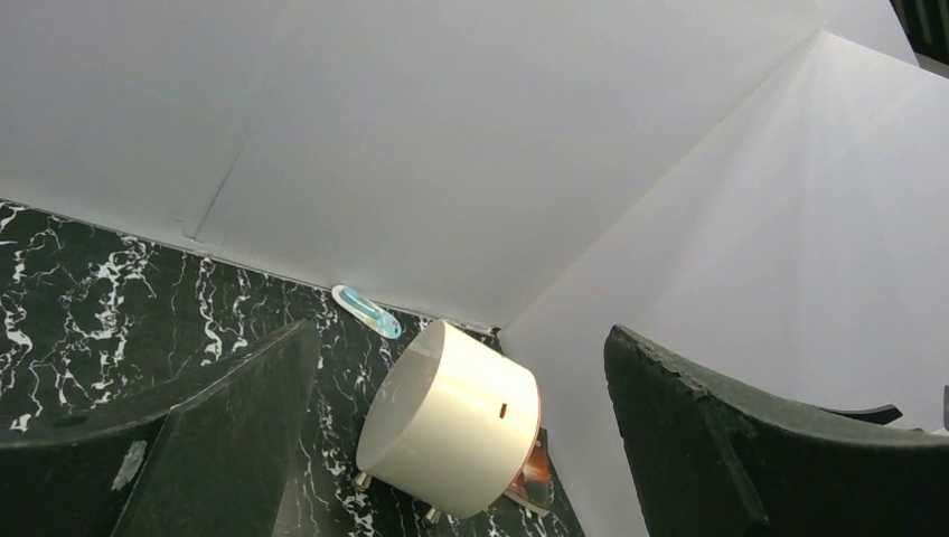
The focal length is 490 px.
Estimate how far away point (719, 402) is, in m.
0.083
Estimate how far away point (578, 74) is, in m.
0.863
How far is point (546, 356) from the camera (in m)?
1.193
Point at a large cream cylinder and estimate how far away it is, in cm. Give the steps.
Pixel: (452, 420)
Edges: (412, 494), (493, 351)
Size in pixels = sqrt((493 - 412)^2 + (494 - 351)^2) = 164 px
Physical size: about 22.4 cm
Distance = focal length * physical size / size in pixels = 490 * 22.4 / 164 = 66.9 cm
